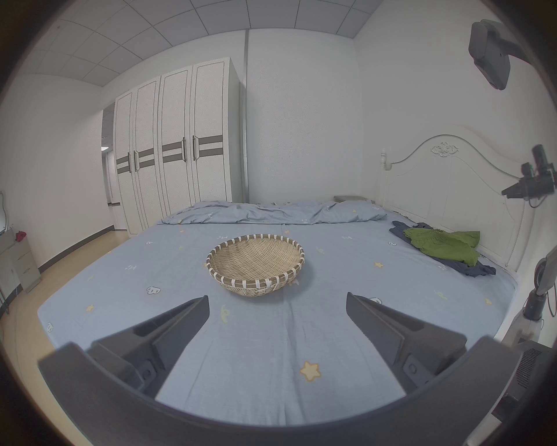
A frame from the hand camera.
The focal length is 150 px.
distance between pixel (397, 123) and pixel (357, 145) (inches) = 29.9
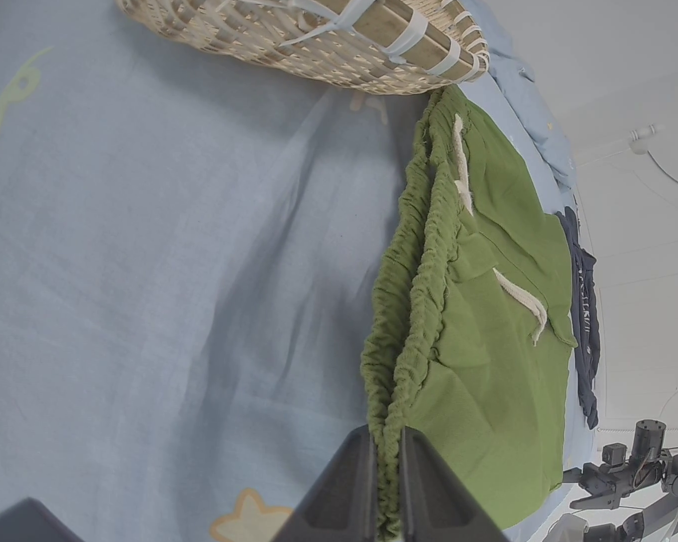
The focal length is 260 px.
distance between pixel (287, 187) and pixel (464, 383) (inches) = 4.9
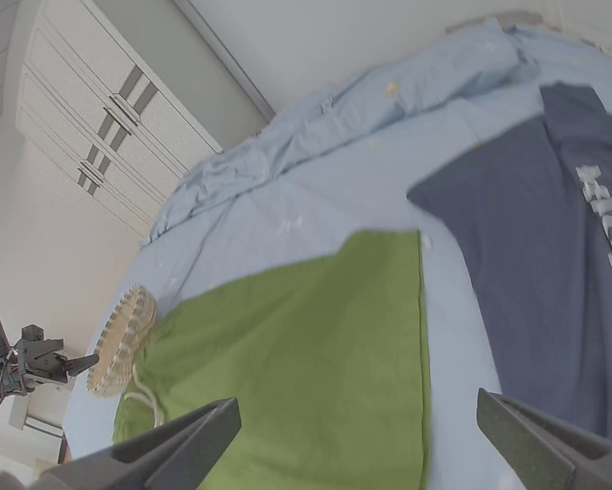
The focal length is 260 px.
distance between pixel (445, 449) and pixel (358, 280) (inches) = 6.9
